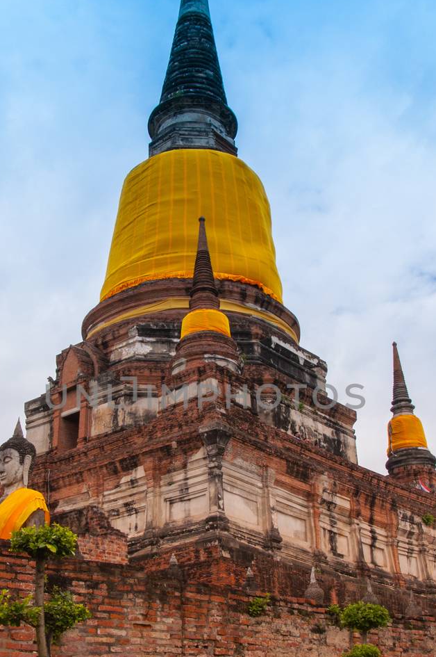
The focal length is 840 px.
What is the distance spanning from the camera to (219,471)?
1781 cm

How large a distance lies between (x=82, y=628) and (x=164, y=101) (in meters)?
28.3

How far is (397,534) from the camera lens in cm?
2281

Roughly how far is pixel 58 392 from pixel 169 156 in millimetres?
10901

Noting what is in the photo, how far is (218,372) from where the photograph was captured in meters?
19.4

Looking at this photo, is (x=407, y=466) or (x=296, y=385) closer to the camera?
(x=296, y=385)

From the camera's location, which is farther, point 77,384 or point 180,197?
point 180,197

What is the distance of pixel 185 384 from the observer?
19.6 meters

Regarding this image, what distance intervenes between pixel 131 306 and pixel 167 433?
8166mm

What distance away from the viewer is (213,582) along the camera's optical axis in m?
13.2

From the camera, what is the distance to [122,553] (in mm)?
13282

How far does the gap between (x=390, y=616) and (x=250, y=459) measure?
5719 millimetres

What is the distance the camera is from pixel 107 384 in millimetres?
22727

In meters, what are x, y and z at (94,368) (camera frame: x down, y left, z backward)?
(1.13, 3.49, -23.66)

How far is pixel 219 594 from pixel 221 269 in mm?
17140

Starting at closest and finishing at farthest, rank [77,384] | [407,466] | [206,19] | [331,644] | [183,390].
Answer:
[331,644] < [183,390] < [77,384] < [407,466] < [206,19]

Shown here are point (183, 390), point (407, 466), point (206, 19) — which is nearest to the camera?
point (183, 390)

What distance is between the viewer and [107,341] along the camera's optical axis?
2474 cm

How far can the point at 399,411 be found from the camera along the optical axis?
30.1 m

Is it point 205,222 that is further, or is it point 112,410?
point 205,222

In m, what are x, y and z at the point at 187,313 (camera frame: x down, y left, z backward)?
(-0.37, 0.80, -22.19)

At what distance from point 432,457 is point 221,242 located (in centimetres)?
1016

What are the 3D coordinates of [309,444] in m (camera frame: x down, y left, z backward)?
(2.87, -2.27, -20.62)
